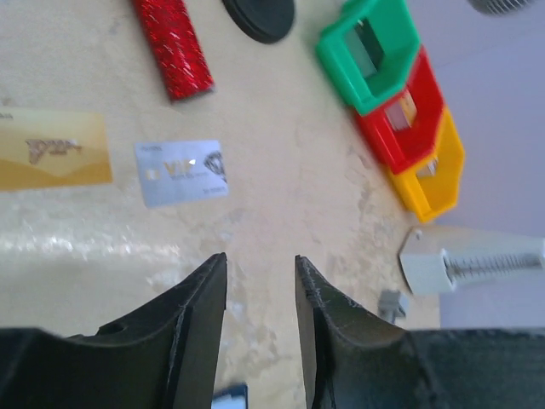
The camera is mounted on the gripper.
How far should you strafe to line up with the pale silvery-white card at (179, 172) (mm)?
Left: 78 millimeters

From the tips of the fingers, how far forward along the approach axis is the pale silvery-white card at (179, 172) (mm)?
Around 137 millimeters

